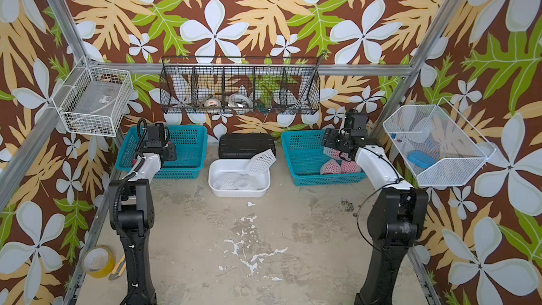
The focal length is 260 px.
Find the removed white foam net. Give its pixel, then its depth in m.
(229, 181), 1.010 m
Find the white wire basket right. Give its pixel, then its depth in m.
(439, 146), 0.836 m
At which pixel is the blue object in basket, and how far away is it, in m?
(416, 158), 0.807 m
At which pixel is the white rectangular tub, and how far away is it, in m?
(232, 180), 1.014 m
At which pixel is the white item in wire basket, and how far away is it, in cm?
(237, 100), 101.0 cm
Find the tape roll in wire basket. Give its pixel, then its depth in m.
(211, 102), 0.981 m
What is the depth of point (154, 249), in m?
0.908
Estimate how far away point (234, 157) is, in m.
1.121
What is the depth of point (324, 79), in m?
1.002
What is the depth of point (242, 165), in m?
1.087
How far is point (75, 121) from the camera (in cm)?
78.6
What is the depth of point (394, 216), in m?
0.560
